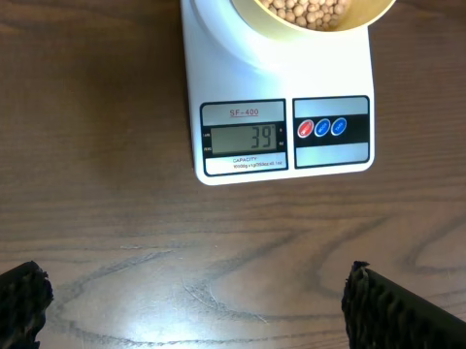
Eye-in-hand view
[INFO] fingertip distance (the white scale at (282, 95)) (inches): 7
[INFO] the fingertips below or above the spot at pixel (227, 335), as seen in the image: above
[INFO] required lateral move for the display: right
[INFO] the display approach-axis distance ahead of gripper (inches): 6
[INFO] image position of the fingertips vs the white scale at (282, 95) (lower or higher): lower
